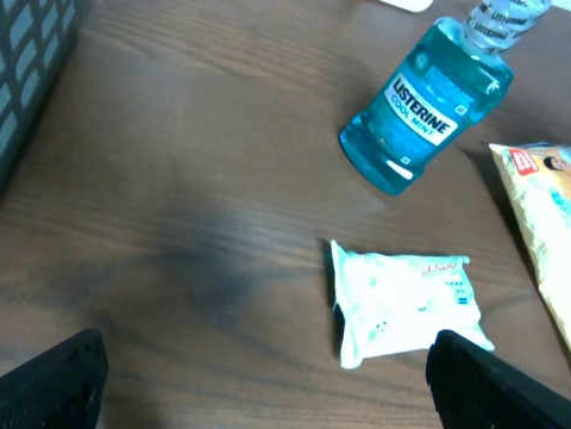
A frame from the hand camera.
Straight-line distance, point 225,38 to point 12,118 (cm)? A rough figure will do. Best guess: 22 cm.
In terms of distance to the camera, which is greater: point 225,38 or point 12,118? Probably point 225,38.
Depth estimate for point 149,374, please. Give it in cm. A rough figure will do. The depth is 22 cm.
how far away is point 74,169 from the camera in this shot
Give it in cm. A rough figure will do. Roughly 27 cm from the viewpoint.
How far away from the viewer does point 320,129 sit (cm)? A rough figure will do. Approximately 36 cm.
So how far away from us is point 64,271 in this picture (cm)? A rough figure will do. Estimated at 23 cm.
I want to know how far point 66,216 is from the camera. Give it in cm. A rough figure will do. Depth: 25 cm.
